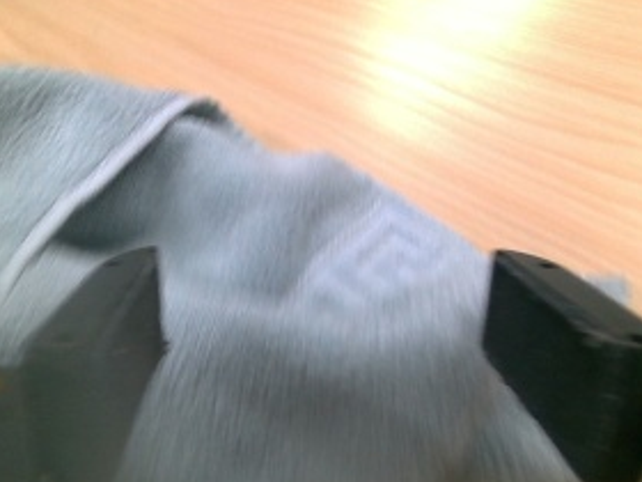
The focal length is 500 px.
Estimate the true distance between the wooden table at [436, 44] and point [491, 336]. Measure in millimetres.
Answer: 232
